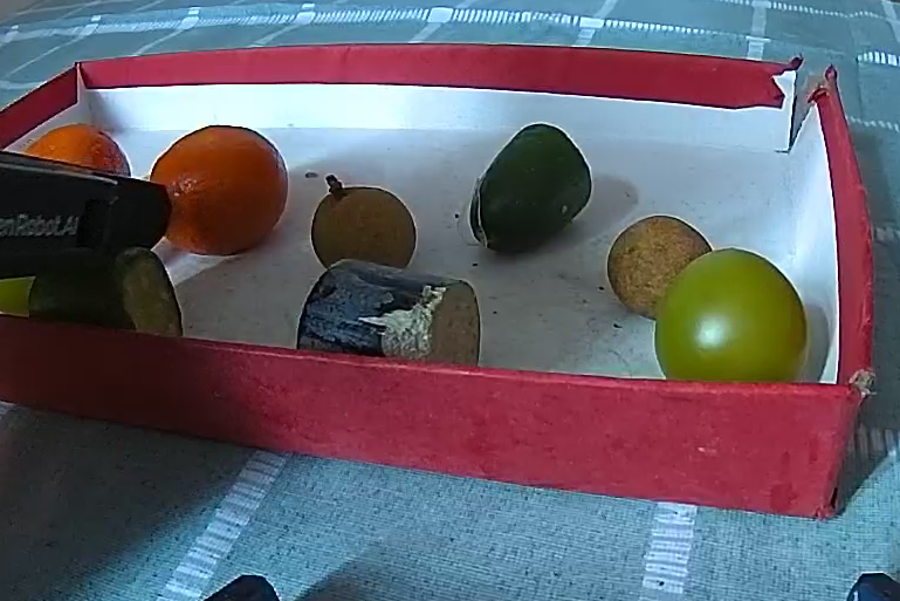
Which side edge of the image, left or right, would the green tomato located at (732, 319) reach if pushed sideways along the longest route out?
left
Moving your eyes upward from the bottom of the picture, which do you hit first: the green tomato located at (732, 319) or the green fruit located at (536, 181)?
the green tomato
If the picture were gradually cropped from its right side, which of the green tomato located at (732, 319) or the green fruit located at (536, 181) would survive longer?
the green fruit
